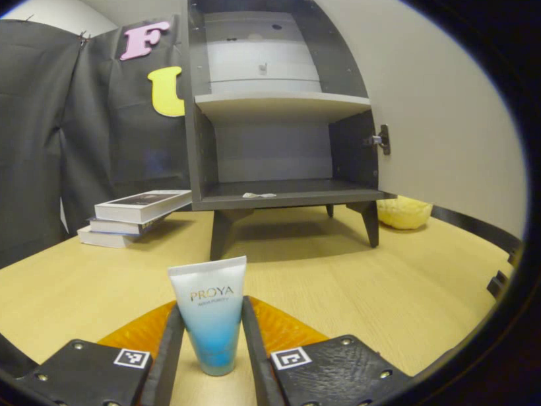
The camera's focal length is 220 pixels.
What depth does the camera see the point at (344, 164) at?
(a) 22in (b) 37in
a
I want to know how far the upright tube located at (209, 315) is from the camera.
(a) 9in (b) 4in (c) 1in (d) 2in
b
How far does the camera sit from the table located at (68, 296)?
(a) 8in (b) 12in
a
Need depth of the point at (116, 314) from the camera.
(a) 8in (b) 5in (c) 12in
a
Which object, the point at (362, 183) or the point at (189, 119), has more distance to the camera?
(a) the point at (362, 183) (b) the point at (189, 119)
a
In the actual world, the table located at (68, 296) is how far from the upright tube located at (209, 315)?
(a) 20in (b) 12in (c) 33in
b
